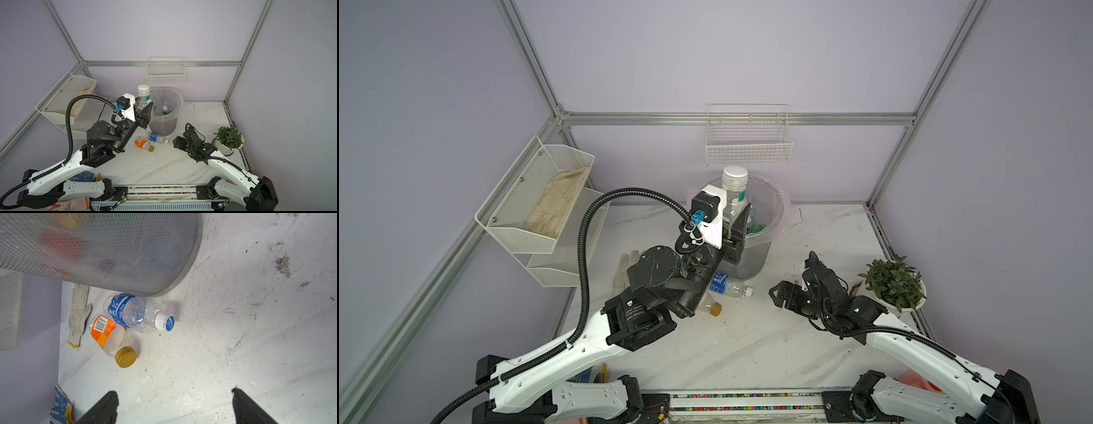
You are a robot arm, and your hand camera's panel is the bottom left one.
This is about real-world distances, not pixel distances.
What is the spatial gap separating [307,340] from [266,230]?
14.6 cm

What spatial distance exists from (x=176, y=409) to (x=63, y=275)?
0.254 metres

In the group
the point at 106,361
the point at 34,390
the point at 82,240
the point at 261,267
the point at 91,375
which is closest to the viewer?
the point at 82,240

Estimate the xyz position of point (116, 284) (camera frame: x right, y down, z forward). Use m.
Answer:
(-0.078, -0.047, 0.206)

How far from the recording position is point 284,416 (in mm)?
158

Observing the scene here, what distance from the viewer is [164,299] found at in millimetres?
279

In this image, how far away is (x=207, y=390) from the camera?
21.4 cm

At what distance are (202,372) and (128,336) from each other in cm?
19.8

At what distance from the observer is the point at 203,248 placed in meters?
0.239

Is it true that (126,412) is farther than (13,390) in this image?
No

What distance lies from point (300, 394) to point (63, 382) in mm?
694

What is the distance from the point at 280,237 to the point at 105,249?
0.219 m

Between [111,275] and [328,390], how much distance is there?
280mm

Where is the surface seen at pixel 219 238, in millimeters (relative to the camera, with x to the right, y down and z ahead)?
(85, -125, 223)

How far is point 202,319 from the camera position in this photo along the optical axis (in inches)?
9.00

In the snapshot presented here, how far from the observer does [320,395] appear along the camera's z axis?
0.468 feet

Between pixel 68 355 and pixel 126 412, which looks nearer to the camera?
pixel 126 412

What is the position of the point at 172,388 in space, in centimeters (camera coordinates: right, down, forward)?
(0.8, 12.1, 25.1)

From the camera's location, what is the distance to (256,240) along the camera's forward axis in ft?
0.626

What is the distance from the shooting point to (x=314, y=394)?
0.145 m

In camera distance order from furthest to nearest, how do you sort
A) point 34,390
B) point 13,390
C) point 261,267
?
point 34,390, point 13,390, point 261,267

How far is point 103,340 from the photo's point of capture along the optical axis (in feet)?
1.130

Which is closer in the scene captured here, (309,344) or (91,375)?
(309,344)
